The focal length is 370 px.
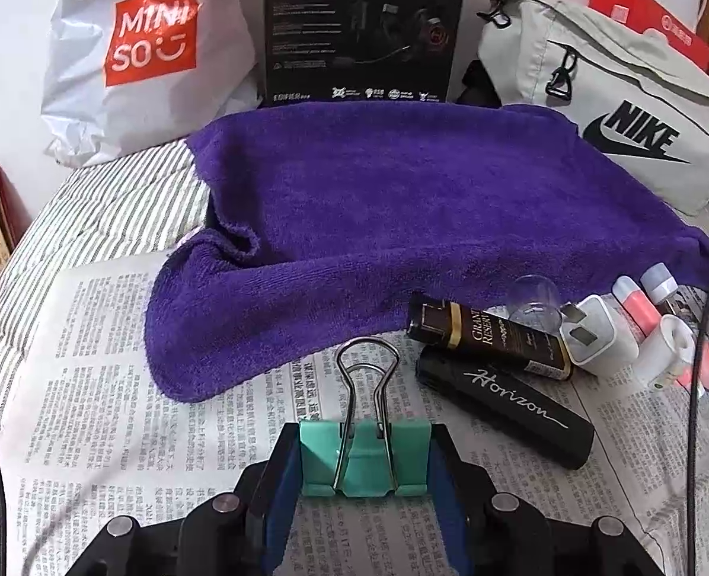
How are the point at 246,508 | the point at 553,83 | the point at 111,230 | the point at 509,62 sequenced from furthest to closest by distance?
the point at 509,62
the point at 553,83
the point at 111,230
the point at 246,508

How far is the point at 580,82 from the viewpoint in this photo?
0.289 meters

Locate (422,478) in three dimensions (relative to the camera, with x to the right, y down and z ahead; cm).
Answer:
(2.1, 5.9, 10.1)

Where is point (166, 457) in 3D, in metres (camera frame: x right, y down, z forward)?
(-0.071, 0.060, 0.111)

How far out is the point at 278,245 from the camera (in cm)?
18.9

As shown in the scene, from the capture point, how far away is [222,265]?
5.12 inches

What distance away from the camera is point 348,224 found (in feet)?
0.672

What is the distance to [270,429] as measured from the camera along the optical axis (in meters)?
0.123

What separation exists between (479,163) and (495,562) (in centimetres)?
28.8

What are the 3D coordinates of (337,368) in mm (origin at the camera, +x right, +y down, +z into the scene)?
(-7, 32, 144)

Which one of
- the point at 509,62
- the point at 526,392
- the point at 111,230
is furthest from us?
the point at 509,62

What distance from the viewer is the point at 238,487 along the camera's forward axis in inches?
3.01

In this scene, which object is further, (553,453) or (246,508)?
(553,453)

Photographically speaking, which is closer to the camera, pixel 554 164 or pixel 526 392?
pixel 526 392

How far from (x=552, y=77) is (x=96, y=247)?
43.6cm

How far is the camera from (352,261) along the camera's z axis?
133mm

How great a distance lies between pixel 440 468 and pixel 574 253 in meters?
0.124

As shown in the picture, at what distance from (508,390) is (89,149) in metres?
0.410

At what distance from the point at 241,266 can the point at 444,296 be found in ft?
0.277

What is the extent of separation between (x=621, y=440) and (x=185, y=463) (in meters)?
0.180

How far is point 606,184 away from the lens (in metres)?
0.267

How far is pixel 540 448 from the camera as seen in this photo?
0.118 meters
